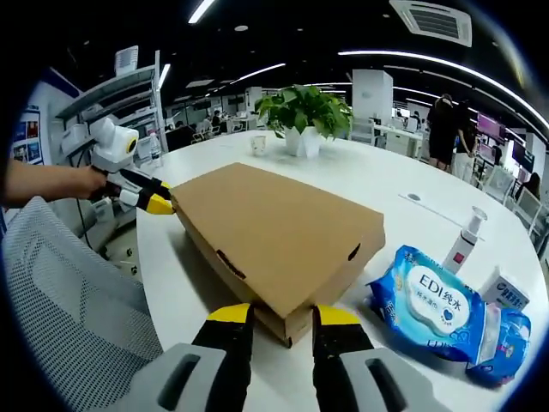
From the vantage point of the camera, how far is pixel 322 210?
17.5 cm

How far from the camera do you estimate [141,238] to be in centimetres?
30.7

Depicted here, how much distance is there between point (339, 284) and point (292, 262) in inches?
1.70

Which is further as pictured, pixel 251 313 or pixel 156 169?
pixel 156 169

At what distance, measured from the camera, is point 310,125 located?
0.602 m

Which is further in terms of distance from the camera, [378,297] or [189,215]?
[189,215]

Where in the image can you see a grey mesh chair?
(69, 318)

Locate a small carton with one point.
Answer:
(515, 292)

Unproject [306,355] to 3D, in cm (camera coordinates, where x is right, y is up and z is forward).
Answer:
(2.4, -13.4, 14.4)

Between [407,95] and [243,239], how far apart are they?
703.7cm

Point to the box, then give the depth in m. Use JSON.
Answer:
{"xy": [274, 227], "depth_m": 0.156}

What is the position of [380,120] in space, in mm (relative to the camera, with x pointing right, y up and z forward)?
(2751, 2825, 3994)

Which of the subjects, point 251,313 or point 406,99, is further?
point 406,99

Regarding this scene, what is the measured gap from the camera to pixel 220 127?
4.982m

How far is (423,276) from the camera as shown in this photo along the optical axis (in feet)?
0.546

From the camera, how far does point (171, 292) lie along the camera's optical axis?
20.5 centimetres

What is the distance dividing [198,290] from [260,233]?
139mm

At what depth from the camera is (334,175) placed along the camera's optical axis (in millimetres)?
522

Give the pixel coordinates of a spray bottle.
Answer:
(463, 240)

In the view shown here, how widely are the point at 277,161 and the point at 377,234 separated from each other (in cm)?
55.3

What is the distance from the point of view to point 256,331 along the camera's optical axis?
168 millimetres
